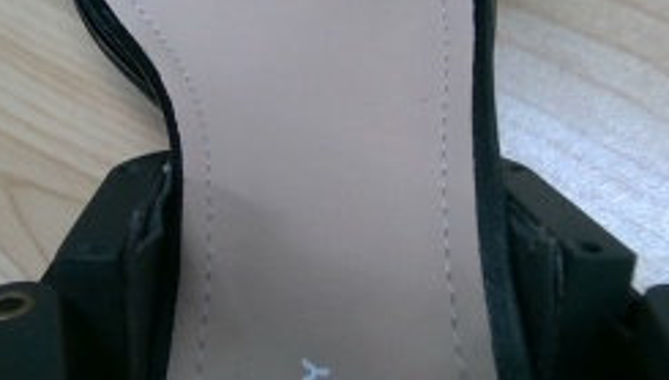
What's the z-distance of the spot at (577,190) from the camera?
A) 6.2cm B) 12.2cm C) 3.2cm D) 1.6cm
Answer:
B) 12.2cm
Q: distance between the sole near (329,173) and the spot at (225,211), in centimetres?
Answer:
1.6cm.
So how far is the spot at (372,140) from the spot at (176,88)?
A) 16.4cm B) 9.6cm C) 5.6cm D) 3.3cm
Answer:
D) 3.3cm
